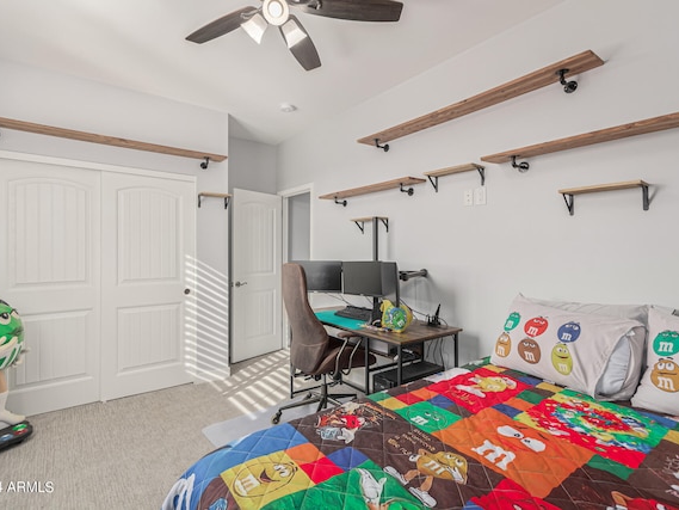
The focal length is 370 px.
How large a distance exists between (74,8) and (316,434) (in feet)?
8.88

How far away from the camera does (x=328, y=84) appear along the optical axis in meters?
3.18

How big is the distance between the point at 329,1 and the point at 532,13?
131 cm

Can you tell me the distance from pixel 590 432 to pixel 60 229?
3693mm

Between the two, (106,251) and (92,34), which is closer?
(92,34)

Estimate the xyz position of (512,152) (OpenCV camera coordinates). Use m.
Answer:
(1.04, -0.62, 2.20)

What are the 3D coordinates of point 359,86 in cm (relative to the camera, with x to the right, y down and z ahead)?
(18, -146, 321)

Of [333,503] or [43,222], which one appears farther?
[43,222]

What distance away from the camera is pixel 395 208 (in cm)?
324

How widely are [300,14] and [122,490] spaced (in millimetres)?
2865

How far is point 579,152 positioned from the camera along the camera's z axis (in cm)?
206

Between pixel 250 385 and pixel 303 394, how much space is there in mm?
624

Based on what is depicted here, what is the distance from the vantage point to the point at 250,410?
119 inches

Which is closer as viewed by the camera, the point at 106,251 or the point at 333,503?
the point at 333,503

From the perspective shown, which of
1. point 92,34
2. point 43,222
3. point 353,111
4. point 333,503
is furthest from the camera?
point 353,111

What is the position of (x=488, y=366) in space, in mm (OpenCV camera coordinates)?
(801, 594, 1965)

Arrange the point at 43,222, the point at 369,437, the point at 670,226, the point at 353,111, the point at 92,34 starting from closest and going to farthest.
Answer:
1. the point at 369,437
2. the point at 670,226
3. the point at 92,34
4. the point at 43,222
5. the point at 353,111

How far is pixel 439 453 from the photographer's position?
3.70ft

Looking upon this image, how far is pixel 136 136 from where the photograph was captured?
3395 mm

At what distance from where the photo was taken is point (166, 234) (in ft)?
11.6

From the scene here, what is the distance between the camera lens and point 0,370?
99.1 inches

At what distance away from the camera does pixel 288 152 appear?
185 inches

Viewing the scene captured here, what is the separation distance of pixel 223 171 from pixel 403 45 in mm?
2191
